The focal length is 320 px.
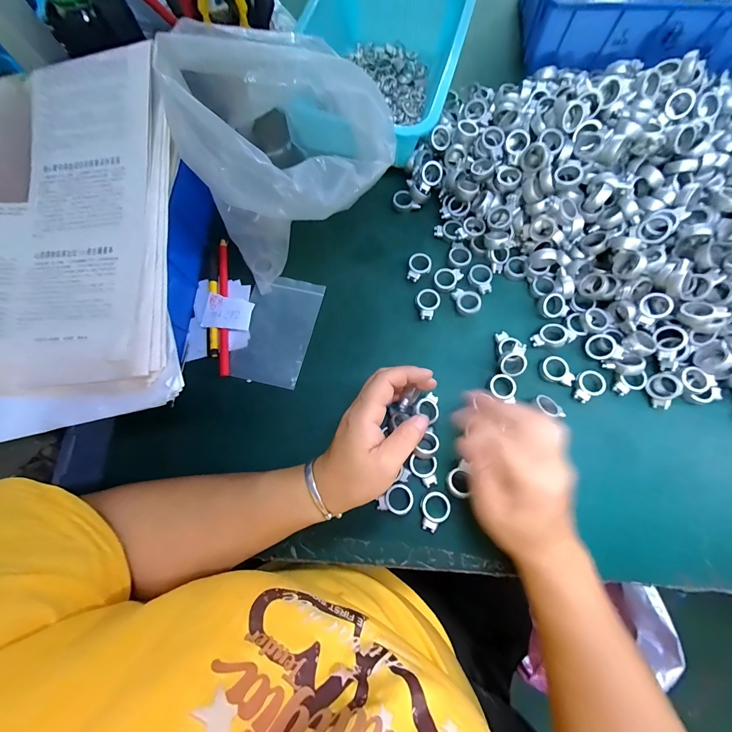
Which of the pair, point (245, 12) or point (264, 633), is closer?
point (264, 633)

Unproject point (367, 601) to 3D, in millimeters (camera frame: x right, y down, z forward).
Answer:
(1, 205, 276)

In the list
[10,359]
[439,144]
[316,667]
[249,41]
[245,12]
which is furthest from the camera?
[439,144]

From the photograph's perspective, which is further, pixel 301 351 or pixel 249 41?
pixel 301 351

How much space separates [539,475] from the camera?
0.224m

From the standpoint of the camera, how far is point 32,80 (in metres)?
0.271

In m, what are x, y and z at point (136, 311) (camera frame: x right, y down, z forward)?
(-0.174, -0.042, 0.240)

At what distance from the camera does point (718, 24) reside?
1.240ft

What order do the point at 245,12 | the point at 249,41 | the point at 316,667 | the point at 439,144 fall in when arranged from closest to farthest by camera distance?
the point at 316,667 < the point at 249,41 < the point at 245,12 < the point at 439,144

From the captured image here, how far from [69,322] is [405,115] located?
0.439 meters

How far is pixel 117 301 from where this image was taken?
0.815 feet

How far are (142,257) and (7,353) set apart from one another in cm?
14.4

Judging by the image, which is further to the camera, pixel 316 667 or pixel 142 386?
pixel 142 386

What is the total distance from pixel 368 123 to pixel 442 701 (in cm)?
44.5

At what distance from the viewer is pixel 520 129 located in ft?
1.144

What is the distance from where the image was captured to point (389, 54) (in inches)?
17.56

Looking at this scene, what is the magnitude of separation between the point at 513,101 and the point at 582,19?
15.1cm

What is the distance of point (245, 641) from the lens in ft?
0.611

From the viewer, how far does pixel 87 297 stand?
25.5 cm

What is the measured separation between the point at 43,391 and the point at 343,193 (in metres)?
0.295

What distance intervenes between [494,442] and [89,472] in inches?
14.18

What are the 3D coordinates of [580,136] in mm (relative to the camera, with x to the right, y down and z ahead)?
(224, -240, 331)

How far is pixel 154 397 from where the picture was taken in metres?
0.240
